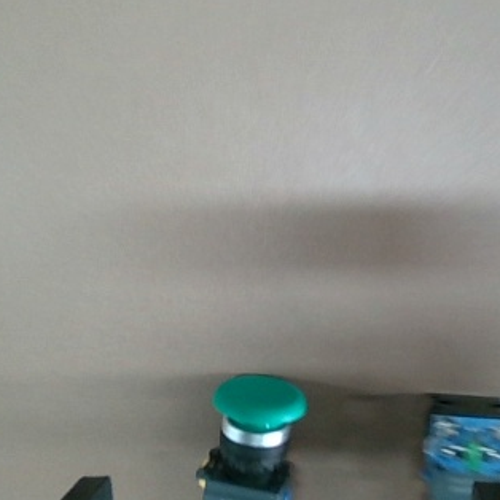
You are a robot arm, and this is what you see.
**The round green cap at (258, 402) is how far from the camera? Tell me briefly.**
Depth: 252 mm.

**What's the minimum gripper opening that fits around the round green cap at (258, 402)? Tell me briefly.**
I'd say 37 mm.

